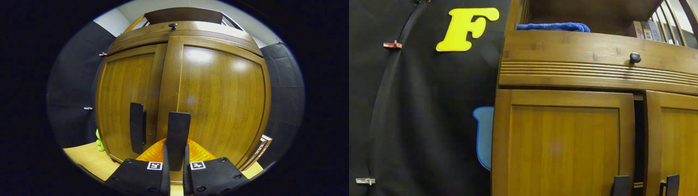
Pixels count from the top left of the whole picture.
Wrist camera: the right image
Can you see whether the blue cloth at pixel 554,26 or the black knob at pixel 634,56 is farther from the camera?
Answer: The blue cloth
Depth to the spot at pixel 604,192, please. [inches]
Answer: 13.0 inches
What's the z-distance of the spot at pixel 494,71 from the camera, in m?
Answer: 0.904 meters
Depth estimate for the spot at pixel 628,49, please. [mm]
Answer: 402 millimeters
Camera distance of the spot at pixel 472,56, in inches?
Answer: 36.5 inches
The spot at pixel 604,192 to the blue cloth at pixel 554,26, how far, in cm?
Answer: 45.4 centimeters
